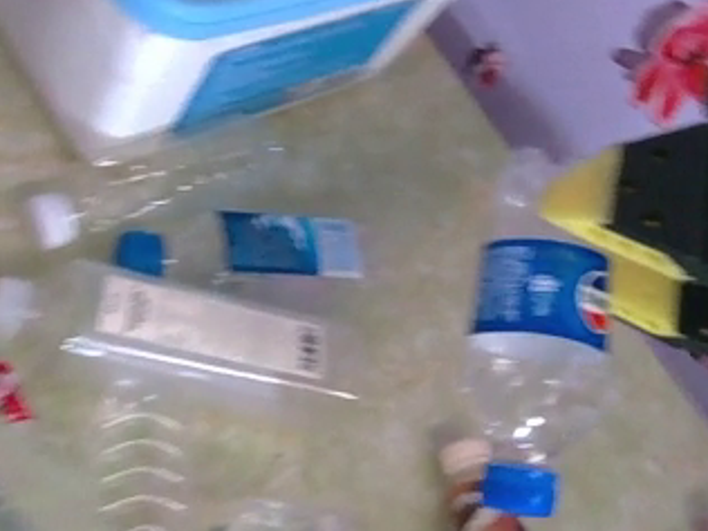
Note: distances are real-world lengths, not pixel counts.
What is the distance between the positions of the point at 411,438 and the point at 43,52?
0.329 metres

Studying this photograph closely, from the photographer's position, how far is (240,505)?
0.489 m

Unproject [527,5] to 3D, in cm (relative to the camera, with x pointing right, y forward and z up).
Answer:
(14.9, 76.9, 22.4)

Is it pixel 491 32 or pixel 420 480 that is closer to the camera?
pixel 420 480

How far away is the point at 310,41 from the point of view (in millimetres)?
545

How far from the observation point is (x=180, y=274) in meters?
0.502

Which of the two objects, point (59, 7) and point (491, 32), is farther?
point (491, 32)

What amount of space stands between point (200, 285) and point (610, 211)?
0.240m

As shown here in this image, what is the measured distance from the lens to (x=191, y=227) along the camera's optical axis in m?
0.519

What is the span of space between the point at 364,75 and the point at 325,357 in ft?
0.888

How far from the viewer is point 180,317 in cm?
46.2

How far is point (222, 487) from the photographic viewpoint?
19.28 inches

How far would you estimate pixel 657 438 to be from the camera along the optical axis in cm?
67.5

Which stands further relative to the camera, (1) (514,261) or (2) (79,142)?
(2) (79,142)

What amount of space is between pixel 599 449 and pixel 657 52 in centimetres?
31.1

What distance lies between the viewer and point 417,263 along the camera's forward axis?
0.641m

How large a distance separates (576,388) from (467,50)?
52.7 cm

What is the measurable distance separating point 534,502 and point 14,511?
0.809ft

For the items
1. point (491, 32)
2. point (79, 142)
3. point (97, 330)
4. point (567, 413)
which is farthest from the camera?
point (491, 32)

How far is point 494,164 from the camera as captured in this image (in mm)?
732

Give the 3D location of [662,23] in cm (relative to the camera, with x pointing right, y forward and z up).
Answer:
(23.6, 69.5, 18.7)

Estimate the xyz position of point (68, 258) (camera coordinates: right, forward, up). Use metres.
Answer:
(-0.169, 0.508, 0.004)

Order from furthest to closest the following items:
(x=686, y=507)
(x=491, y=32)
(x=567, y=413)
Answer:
(x=491, y=32)
(x=686, y=507)
(x=567, y=413)
